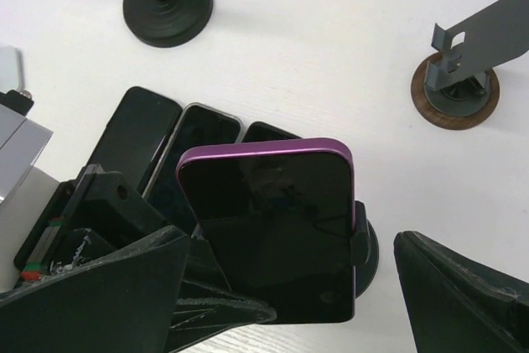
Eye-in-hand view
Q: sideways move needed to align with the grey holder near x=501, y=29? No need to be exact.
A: Right by 7 inches
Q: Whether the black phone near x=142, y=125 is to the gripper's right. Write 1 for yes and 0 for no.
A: 0
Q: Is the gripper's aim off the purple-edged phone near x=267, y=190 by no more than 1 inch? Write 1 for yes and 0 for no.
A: 1
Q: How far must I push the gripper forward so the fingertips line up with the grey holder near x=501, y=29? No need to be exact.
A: About 8 inches
